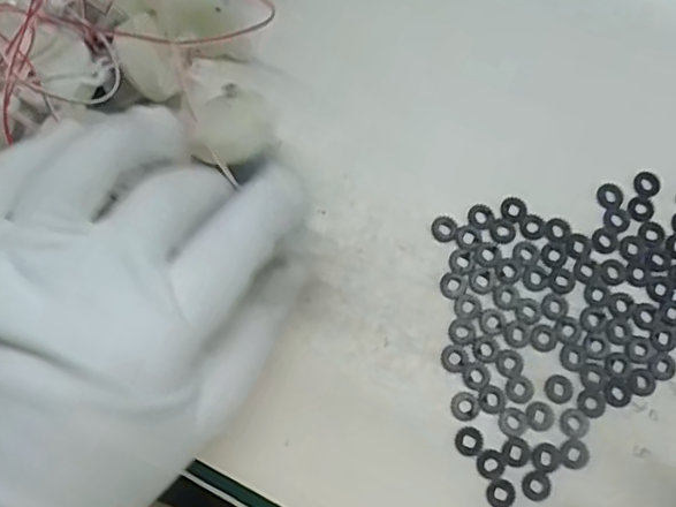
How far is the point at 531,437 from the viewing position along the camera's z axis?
0.795 ft

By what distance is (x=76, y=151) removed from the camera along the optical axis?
192mm

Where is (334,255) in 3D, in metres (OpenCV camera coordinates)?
(-0.001, 0.001, 0.260)

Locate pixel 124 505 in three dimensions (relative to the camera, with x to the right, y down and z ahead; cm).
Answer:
(-6.5, 7.7, 19.9)

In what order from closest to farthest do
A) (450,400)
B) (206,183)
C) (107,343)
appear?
1. (107,343)
2. (206,183)
3. (450,400)

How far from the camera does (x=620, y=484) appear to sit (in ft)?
0.79

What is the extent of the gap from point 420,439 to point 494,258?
0.08 m

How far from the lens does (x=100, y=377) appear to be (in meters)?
0.18

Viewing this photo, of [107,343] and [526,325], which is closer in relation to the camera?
[107,343]

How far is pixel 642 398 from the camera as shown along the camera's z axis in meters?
0.25

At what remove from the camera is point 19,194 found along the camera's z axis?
19.0cm

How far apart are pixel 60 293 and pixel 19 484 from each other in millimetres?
53

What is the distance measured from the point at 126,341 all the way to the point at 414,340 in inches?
4.49

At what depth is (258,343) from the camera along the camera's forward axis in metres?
0.22

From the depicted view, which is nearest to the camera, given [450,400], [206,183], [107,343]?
[107,343]

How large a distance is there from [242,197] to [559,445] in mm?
147

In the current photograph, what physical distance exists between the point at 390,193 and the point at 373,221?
0.01 metres

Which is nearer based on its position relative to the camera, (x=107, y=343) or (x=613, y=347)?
(x=107, y=343)

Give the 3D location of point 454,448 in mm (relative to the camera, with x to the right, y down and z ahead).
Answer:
(43, 72, 242)

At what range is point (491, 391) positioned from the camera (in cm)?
24.7

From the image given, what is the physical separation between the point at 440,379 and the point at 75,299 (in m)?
0.14

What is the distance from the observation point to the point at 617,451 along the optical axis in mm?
242

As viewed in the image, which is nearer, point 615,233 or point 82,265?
point 82,265
